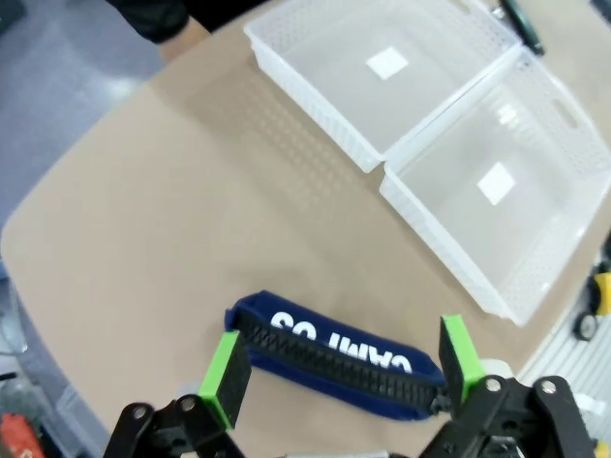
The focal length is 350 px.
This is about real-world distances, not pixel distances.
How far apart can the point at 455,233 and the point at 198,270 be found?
292mm

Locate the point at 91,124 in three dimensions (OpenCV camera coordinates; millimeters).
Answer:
(-977, -481, 1355)

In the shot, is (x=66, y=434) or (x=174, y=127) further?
(x=66, y=434)

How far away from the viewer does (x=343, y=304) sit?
1.199 ft

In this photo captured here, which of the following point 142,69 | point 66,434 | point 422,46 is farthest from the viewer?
point 142,69

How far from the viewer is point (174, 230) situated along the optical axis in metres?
0.37

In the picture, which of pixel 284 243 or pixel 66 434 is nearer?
pixel 284 243

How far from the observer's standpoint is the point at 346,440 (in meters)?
0.34

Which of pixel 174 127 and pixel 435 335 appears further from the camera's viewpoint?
pixel 174 127

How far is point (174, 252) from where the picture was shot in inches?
14.43

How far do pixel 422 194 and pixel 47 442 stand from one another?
1.56 meters

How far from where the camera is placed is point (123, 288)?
1.170 ft

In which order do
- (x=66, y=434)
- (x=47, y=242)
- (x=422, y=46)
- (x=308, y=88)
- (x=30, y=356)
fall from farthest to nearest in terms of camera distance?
(x=30, y=356) > (x=66, y=434) > (x=422, y=46) > (x=47, y=242) > (x=308, y=88)

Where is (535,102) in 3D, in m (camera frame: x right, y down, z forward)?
(0.321, -0.179, 0.396)

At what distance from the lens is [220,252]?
36.9cm

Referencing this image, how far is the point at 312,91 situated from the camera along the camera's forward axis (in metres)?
0.33

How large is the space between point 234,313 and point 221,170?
168 mm

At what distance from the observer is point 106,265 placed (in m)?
0.36

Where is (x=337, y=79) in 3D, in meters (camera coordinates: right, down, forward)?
(0.039, -0.185, 0.408)

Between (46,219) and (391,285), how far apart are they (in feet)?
1.41

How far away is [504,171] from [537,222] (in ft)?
0.26

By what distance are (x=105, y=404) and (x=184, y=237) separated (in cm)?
22.4

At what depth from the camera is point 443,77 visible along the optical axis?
419 millimetres
